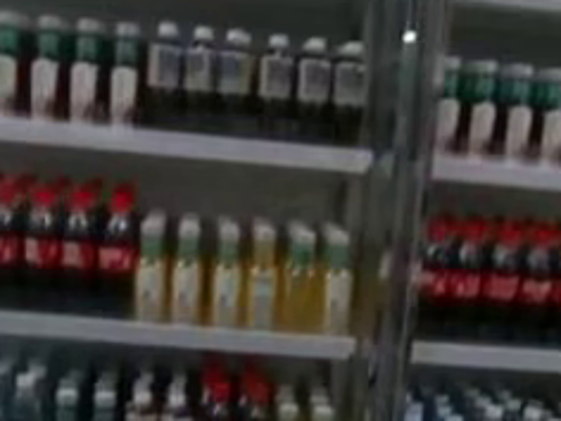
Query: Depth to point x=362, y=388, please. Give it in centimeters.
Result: 147.7 cm.
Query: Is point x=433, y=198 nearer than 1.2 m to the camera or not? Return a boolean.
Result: False
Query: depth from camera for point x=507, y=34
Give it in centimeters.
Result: 178.6 cm.
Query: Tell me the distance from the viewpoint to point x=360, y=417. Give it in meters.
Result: 1.476 m.
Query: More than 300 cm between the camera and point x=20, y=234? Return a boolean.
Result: False
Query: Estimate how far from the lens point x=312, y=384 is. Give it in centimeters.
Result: 167.5 cm.
